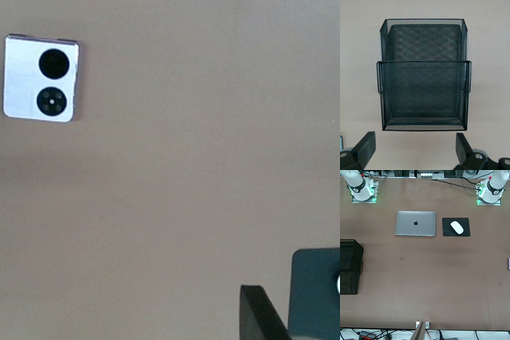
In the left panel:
1. Width of the lavender flip at (43, 79) please.
A) 15 centimetres
B) 8 centimetres
B)
